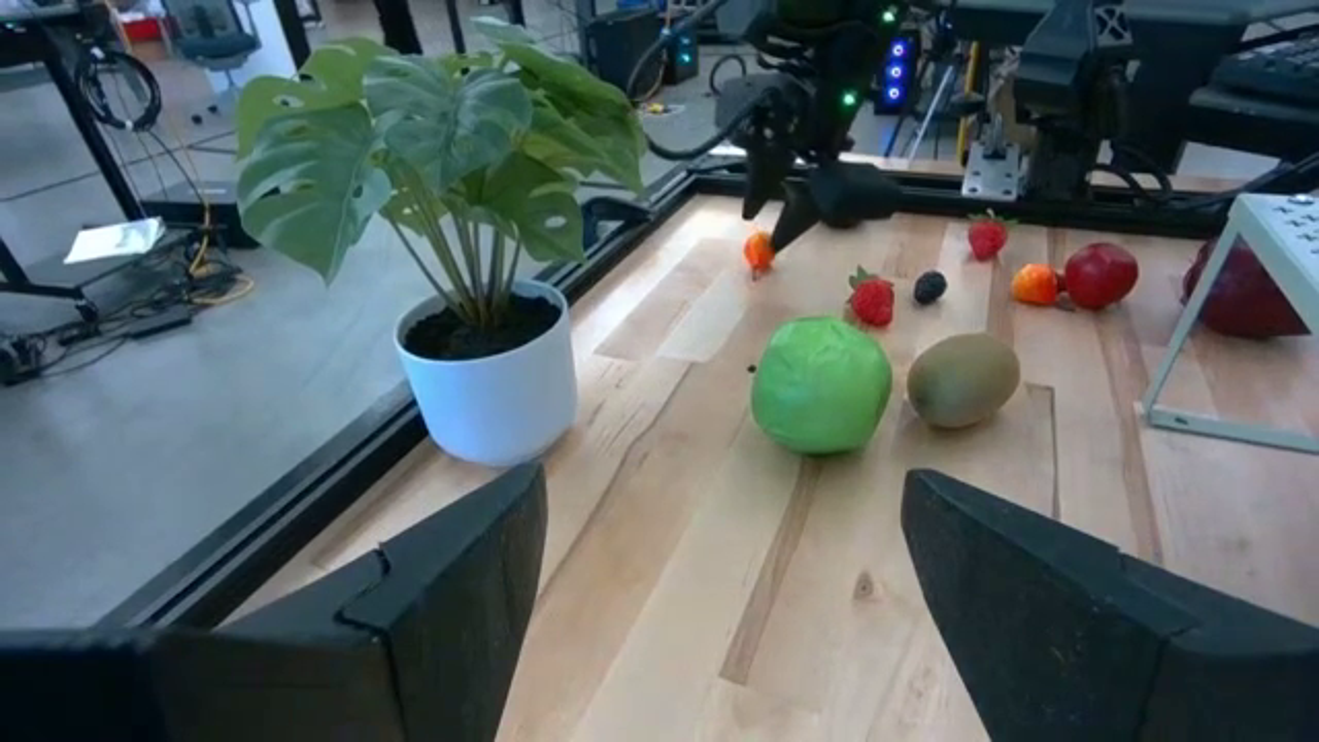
### I want to know how far the kiwi is from the camera. Report lengths in inches.
~14.9 in

### Looking at the picture, what's the actual width of the kiwi? Report lengths in inches.
~2.6 in

### Looking at this photo, is the potted plant or the dark bumpy berry located at (932, 285) farther from where the picture was taken?
the dark bumpy berry

